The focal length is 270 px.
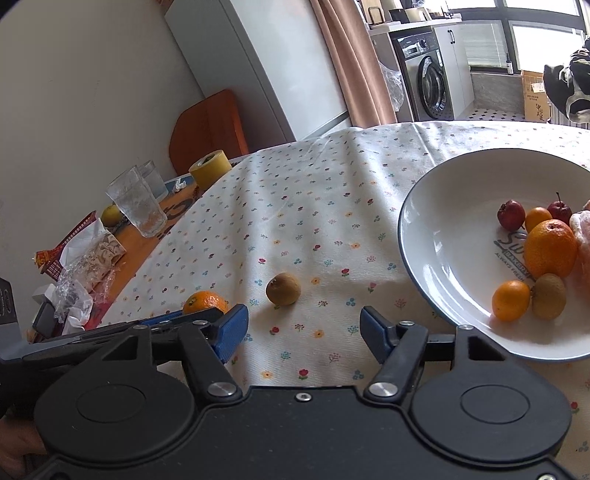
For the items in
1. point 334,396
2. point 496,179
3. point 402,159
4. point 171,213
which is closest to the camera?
point 334,396

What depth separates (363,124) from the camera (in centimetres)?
113.3

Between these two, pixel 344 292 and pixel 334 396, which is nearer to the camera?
pixel 334 396

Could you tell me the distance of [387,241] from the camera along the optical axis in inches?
8.82

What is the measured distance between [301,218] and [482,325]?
21.8cm

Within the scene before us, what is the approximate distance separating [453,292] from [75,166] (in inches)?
53.95

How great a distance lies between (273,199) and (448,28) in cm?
230.3

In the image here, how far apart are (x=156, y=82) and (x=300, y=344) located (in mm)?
1364

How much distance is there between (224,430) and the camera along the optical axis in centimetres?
4.3

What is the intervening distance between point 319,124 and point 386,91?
392 millimetres

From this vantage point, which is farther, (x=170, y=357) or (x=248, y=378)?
(x=248, y=378)

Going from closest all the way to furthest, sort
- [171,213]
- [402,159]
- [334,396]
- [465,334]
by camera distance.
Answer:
1. [334,396]
2. [465,334]
3. [402,159]
4. [171,213]

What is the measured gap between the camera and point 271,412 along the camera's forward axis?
0.050 m

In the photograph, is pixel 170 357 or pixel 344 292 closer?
pixel 170 357

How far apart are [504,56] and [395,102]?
162.0 centimetres

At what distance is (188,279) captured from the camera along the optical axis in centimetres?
30.0

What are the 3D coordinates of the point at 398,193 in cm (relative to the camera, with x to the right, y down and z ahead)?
(10.0, -5.3, 27.4)

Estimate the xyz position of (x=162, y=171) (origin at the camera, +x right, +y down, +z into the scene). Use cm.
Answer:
(-68.1, -34.9, 117.5)

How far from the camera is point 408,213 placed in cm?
19.3

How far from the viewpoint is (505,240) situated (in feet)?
0.568

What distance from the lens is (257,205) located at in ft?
1.167

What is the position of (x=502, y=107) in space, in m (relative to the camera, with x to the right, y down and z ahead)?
(1.826, -1.247, 1.794)

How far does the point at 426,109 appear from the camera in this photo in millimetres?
1451
